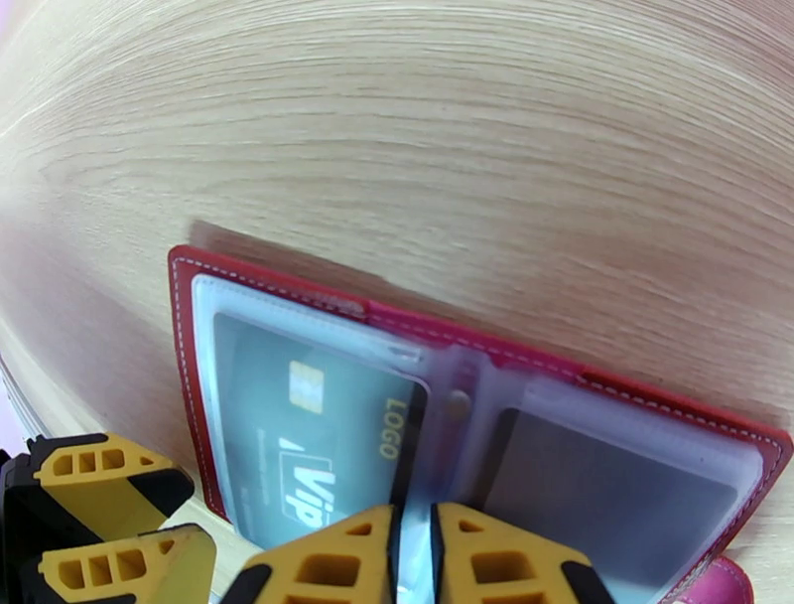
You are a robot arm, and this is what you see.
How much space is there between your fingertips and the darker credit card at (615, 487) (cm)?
About 4.5 centimeters straight-line.
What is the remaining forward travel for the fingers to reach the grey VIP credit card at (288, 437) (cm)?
It's 1.2 centimeters.
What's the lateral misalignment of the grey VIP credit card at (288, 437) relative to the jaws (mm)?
32 millimeters to the left.
